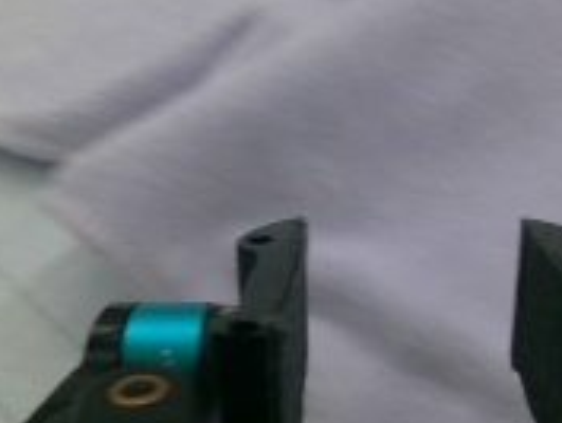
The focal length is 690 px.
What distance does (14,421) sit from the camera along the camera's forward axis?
15.0cm

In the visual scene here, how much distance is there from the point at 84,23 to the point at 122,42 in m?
0.02

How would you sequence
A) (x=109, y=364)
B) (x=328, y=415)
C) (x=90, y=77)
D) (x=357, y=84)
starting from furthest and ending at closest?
1. (x=90, y=77)
2. (x=357, y=84)
3. (x=328, y=415)
4. (x=109, y=364)

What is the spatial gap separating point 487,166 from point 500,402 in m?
0.07

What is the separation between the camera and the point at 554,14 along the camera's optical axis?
8.12 inches

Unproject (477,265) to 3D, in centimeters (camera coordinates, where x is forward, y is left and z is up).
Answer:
(16.4, -4.8, -1.3)

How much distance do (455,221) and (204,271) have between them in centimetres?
6.4

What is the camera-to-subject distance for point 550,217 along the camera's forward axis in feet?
0.56

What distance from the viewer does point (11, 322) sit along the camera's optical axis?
164mm

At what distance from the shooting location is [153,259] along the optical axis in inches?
6.57

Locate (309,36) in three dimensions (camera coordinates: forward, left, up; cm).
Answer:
(20.0, -0.9, 5.0)

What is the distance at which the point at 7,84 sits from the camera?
0.21m

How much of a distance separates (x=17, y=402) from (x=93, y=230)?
4.2cm

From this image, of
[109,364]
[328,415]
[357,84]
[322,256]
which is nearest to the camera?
[109,364]

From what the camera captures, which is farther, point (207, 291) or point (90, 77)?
point (90, 77)

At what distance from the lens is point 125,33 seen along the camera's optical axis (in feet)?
0.72

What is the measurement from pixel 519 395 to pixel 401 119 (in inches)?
3.17

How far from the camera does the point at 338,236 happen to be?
17.1cm

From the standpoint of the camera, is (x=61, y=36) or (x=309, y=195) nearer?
(x=309, y=195)

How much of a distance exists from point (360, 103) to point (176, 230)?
0.198ft

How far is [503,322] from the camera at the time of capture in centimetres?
15.4

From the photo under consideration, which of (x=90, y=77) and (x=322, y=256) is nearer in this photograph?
(x=322, y=256)

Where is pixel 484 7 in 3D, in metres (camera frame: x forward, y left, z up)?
(0.205, -0.061, 0.061)
